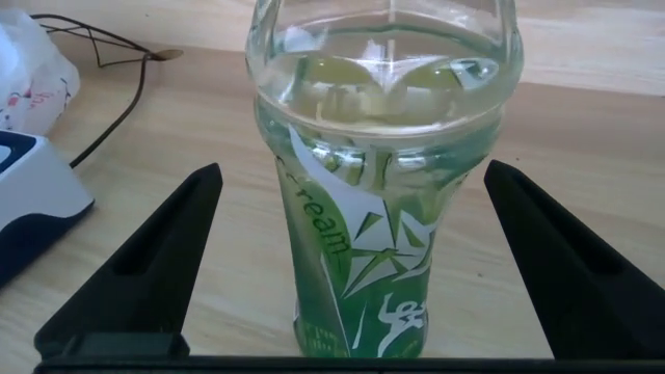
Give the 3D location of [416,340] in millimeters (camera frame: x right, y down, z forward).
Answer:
(39, 71, 156)

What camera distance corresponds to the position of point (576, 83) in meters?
0.393

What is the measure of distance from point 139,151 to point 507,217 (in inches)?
13.89

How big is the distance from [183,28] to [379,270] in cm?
57.3

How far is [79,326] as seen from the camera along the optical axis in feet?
0.210

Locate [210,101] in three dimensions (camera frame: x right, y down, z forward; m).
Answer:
(-0.148, -0.104, 0.420)

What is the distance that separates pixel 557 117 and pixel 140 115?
0.464m

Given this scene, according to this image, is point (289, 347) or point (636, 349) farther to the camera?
point (289, 347)

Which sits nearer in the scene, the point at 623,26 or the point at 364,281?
the point at 364,281

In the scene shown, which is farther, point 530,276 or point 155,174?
point 155,174

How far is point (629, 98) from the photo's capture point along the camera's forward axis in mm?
377

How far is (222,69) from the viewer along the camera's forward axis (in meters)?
0.488

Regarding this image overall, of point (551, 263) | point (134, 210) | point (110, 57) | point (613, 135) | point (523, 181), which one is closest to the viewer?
point (551, 263)

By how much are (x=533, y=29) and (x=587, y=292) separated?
39.0cm

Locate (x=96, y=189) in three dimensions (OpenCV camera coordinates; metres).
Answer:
(-0.213, 0.003, 0.308)

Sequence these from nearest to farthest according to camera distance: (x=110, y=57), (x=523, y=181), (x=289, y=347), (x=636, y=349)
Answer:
(x=636, y=349) < (x=523, y=181) < (x=289, y=347) < (x=110, y=57)

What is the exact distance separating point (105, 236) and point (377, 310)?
0.244 metres

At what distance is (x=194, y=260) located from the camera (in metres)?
0.098

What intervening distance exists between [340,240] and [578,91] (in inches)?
16.84

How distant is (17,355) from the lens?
0.664 feet

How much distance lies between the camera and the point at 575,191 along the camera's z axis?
28.3 centimetres

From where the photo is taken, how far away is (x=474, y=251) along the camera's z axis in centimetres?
24.2

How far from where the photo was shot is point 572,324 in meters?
0.079
